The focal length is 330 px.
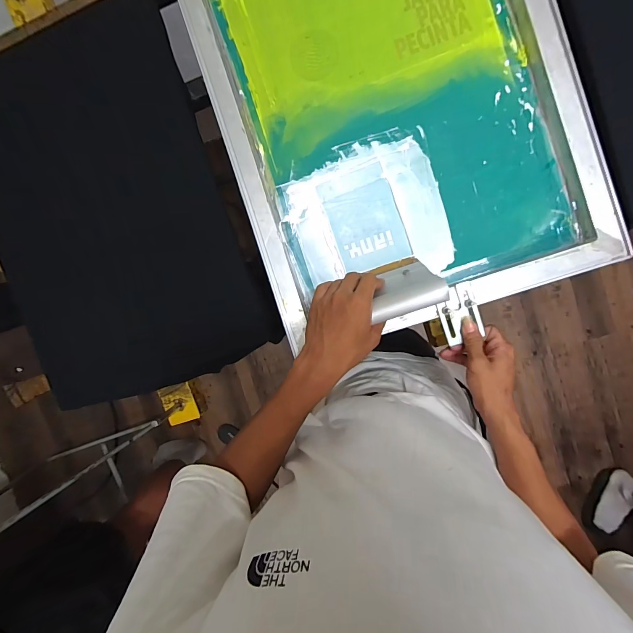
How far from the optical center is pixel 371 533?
8.52 inches

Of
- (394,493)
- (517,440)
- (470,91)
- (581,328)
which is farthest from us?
(581,328)

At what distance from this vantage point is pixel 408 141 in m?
0.47

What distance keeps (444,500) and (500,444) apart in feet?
0.64

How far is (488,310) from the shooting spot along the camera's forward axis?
131.4 centimetres

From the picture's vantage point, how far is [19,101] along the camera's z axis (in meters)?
0.58

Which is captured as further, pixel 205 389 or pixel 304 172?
pixel 205 389

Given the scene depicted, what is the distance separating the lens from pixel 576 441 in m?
1.34

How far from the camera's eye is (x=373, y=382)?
1.663 ft

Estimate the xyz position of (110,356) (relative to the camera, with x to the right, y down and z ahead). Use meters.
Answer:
(-0.413, 0.080, 0.655)

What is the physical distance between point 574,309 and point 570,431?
0.50m

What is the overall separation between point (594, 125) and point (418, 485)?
49.8cm

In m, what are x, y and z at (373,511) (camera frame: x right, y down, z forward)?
(0.042, 0.141, 0.237)

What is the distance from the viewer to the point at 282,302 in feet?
1.57

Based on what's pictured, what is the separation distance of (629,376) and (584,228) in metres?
1.29

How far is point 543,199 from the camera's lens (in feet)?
1.49

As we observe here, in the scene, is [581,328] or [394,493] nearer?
[394,493]

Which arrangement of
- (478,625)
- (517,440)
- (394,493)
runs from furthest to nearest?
1. (517,440)
2. (394,493)
3. (478,625)

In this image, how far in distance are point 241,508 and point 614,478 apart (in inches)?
64.90

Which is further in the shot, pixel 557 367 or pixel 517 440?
pixel 557 367

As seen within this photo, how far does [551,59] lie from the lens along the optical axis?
0.42 meters

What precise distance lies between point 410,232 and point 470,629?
42.2 cm

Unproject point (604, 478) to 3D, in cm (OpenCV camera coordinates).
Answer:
(115.7, 65.3, 131.4)
